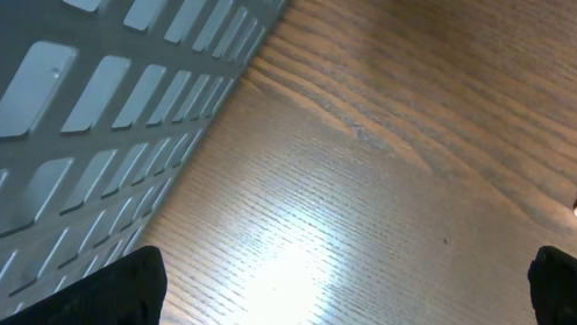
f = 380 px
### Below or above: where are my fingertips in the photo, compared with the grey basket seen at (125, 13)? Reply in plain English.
In the photo, the fingertips are below the grey basket seen at (125, 13).

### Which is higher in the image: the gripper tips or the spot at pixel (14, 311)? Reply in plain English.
In the image, the gripper tips appear higher than the spot at pixel (14, 311).

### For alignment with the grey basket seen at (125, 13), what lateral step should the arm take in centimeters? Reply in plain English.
6.6 centimetres left to line up with the grey basket seen at (125, 13).

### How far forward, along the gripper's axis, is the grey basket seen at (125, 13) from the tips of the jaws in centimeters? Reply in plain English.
4.9 centimetres more.

